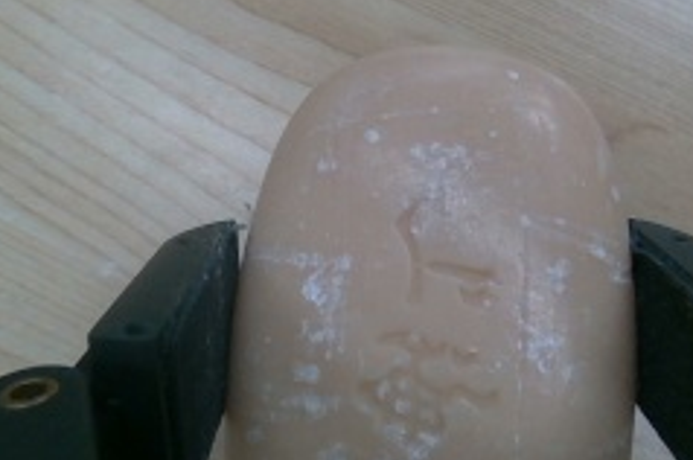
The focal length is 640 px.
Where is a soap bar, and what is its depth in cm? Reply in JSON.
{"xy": [429, 423], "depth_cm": 7.0}
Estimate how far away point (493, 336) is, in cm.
7.3
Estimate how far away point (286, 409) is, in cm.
7.3
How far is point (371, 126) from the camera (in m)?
0.085
